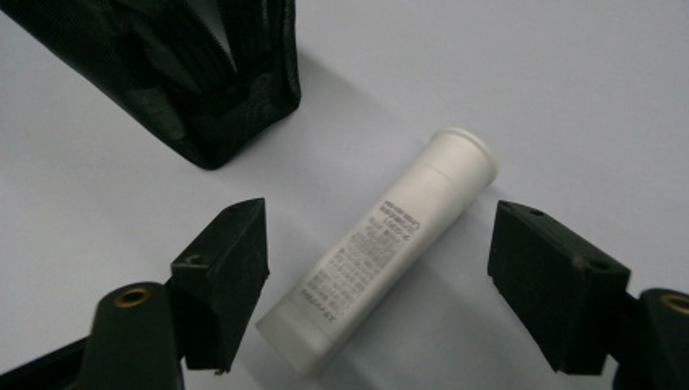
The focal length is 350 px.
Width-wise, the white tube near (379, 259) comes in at 1.9 centimeters.
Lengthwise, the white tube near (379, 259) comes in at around 8.8 centimeters.
